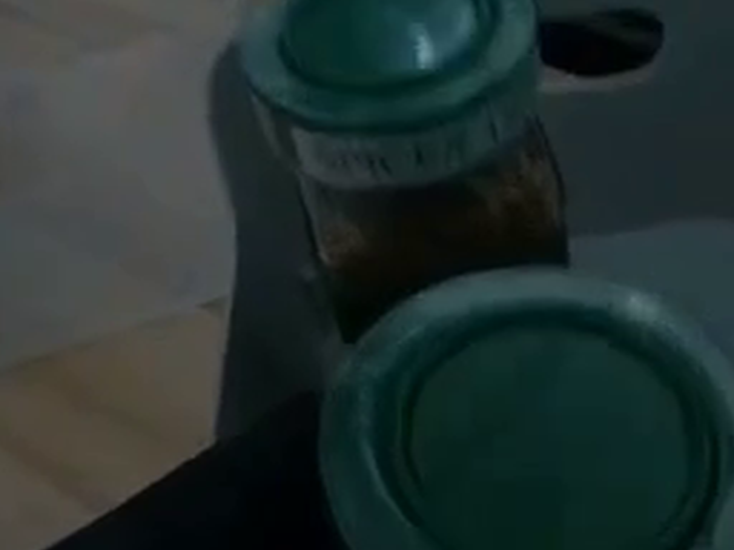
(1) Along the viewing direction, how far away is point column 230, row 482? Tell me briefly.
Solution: The distance between the lens and point column 230, row 482 is 3.2 in.
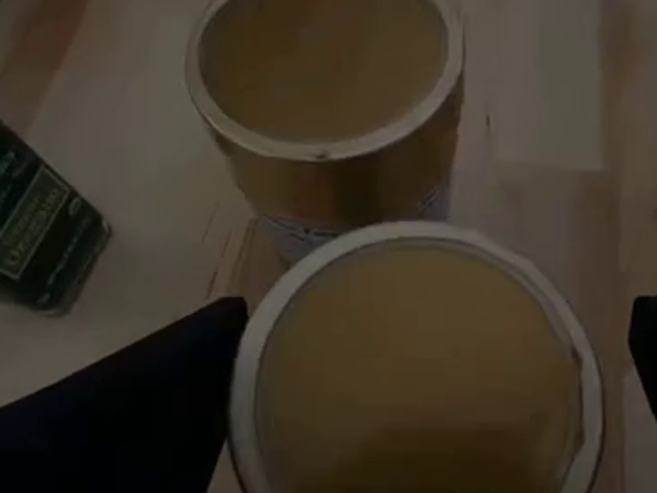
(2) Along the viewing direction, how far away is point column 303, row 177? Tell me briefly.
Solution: The distance between the lens and point column 303, row 177 is 4.5 in.
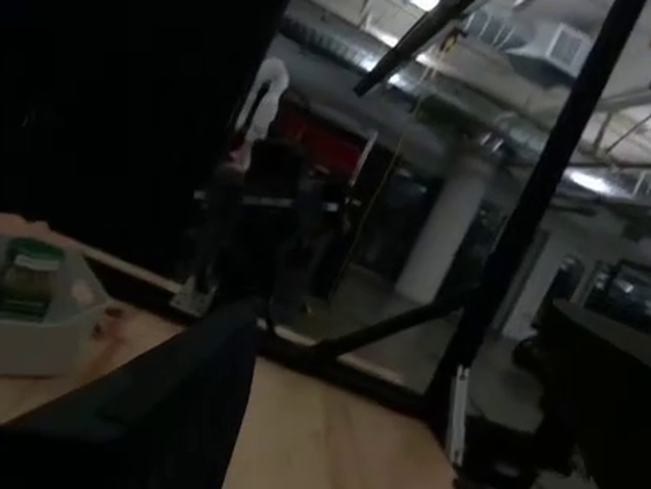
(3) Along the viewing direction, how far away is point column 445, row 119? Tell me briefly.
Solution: The distance between the lens and point column 445, row 119 is 184.9 in.
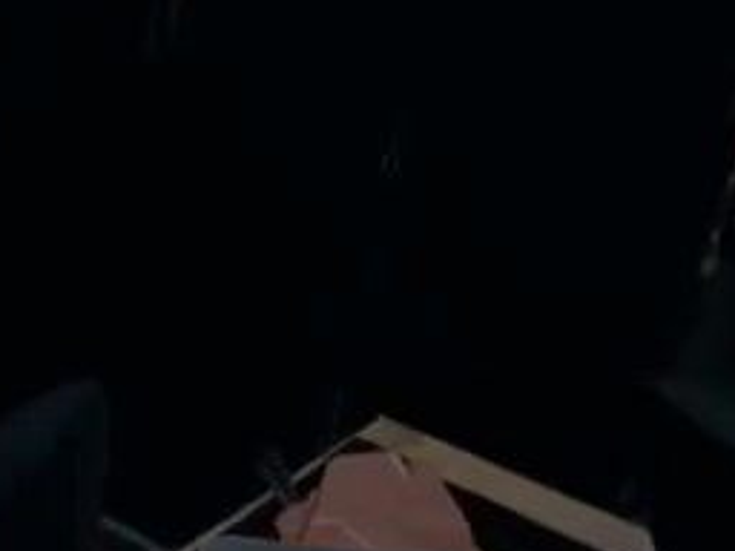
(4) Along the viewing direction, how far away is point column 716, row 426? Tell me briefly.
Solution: The distance between the lens and point column 716, row 426 is 3.7 in.
